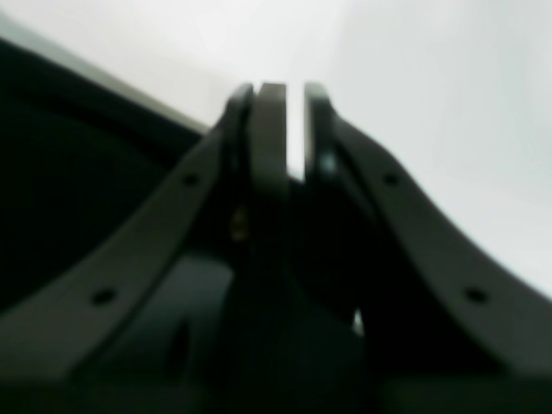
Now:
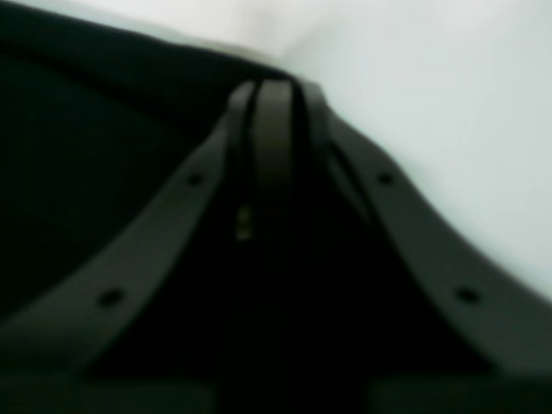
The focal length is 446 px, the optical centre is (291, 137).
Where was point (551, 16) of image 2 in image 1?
[432, 162]
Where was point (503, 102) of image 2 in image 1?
hidden
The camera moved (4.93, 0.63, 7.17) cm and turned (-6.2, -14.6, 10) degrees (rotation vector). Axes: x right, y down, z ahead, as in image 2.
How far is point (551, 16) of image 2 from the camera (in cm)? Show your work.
Match in image 1: (432, 162)
Lens distortion: small
Corrected for the turn = (432, 162) rotated by (6.2, 14.6, -10) degrees = (570, 75)
Shift in y = 75 − 16 = 59 px
Pixels from centre = 75 − 137 = -62 px
Depth = (focal length × move down − pixels from centre × move ahead) ÷ shift = (446 × 0.63 − (-62) × 7.17) ÷ 59 = (280.98 − (-444.54)) ÷ 59 = 725.52 ÷ 59 = 12.3 cm
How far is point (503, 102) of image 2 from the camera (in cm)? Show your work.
Match in image 1: hidden, so can't triangulate
Depth ≈ 12.9 cm
